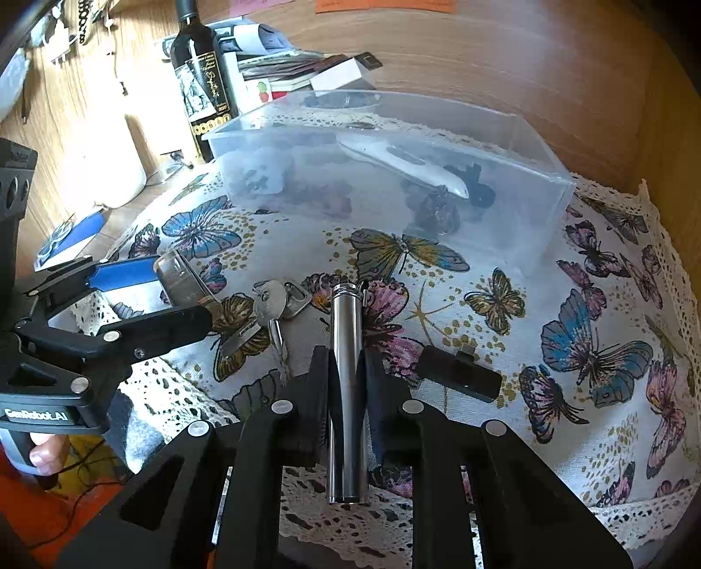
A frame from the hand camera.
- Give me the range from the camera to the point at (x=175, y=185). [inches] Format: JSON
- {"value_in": 11.2}
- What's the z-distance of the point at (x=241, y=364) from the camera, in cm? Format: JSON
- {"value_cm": 12.7}
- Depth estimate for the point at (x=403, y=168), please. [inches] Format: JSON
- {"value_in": 5.6}
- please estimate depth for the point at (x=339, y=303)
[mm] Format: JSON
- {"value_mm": 129}
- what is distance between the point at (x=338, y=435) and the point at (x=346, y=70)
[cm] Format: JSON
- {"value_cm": 38.6}
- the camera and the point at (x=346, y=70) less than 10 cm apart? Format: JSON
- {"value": false}
